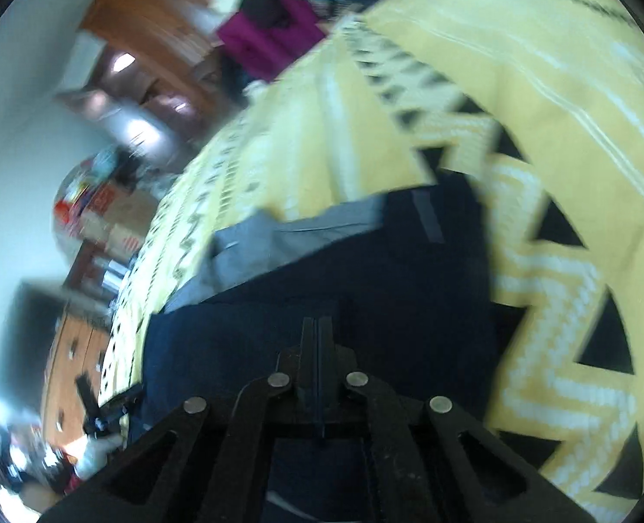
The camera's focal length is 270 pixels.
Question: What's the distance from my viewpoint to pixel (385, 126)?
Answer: 24.4 cm

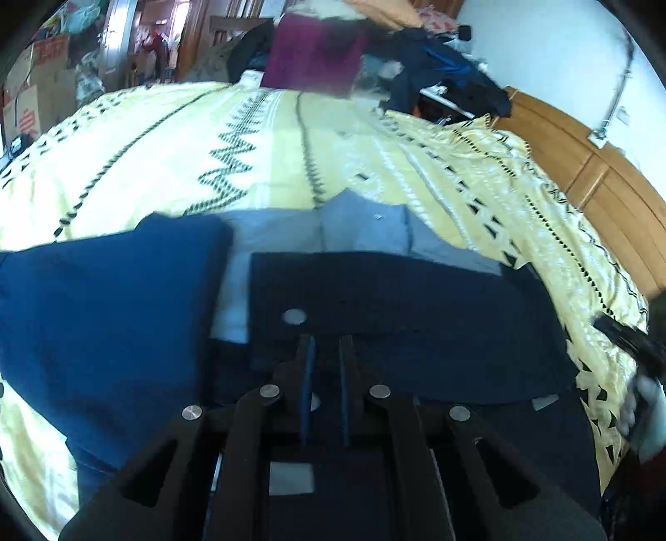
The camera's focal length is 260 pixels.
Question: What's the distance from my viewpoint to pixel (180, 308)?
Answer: 16.1 cm

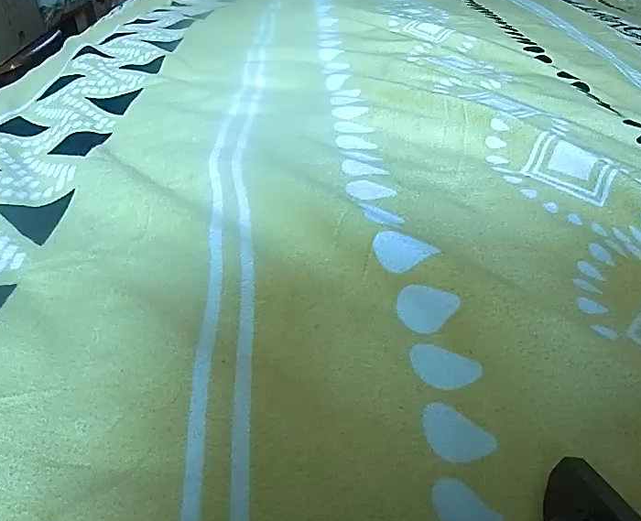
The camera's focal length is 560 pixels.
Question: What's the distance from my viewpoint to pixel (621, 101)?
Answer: 33.5 cm

